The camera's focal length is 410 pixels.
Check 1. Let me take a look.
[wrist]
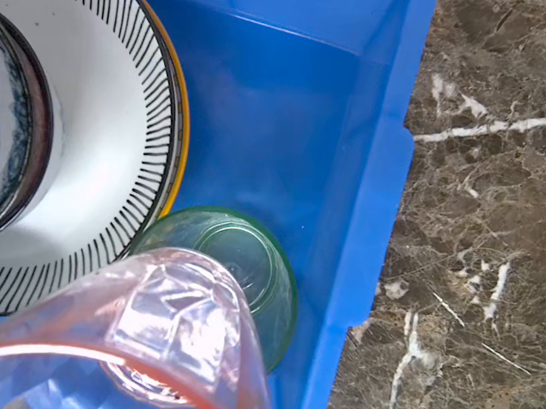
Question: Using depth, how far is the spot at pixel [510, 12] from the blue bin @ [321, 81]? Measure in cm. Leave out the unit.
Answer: 13.9

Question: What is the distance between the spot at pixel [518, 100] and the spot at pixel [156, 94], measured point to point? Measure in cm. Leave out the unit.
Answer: 24.1

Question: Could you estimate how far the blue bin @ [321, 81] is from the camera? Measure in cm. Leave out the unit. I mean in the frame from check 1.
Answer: 28.0

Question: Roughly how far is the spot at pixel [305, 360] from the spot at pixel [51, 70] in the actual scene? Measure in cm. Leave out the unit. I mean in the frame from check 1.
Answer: 22.1

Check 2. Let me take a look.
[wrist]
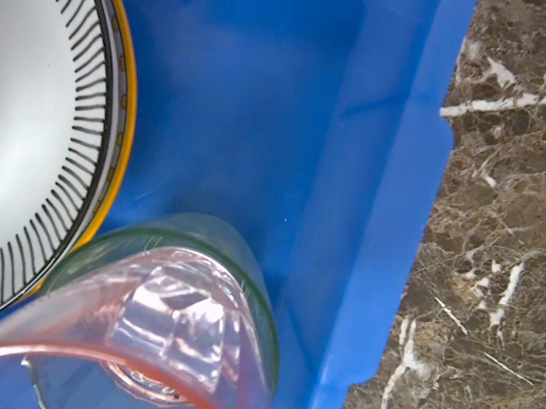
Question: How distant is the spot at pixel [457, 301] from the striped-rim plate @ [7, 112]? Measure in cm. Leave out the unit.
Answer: 25.2

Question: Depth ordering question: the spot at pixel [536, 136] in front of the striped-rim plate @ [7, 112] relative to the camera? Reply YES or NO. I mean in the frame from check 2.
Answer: NO

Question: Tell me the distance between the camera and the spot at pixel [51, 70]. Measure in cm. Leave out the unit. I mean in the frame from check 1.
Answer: 25.5

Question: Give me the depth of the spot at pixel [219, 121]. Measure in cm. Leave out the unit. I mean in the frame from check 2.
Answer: 21.7

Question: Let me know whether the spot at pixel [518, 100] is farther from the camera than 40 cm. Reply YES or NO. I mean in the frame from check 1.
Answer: NO

